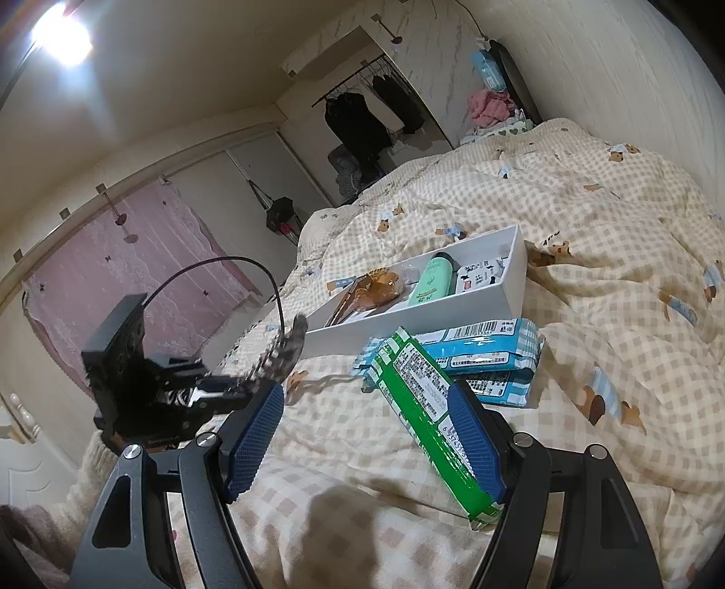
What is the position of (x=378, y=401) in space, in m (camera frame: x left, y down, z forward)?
(-0.009, 0.063, 0.186)

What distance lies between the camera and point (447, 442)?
11.4 centimetres

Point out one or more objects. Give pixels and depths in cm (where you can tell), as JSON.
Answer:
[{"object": "tray", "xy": [408, 321], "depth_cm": 20.8}, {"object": "blue pack", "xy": [490, 357], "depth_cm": 13.4}, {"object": "green tube", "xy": [431, 281], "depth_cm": 31.5}, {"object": "green pack", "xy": [421, 399], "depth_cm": 14.4}, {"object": "checked quilt", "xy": [589, 253], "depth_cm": 21.4}, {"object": "clip", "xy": [285, 349]}]

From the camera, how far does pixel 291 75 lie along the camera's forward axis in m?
1.70

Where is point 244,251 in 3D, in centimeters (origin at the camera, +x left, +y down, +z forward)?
(94.7, -46.1, 201.9)

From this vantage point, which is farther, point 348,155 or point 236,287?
point 348,155

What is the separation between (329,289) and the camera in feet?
1.97

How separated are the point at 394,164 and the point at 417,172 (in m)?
1.69

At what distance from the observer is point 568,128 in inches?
23.10

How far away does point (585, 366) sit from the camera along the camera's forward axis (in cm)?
12.6

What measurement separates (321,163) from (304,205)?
574 mm

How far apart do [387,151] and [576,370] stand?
2.87 meters

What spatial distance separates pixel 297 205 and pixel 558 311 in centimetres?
273.2

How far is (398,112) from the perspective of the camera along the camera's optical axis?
1.84 metres

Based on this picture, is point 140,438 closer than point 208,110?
Yes

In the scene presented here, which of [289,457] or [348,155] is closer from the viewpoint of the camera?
[289,457]

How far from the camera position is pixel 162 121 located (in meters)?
1.26

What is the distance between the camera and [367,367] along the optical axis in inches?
8.09
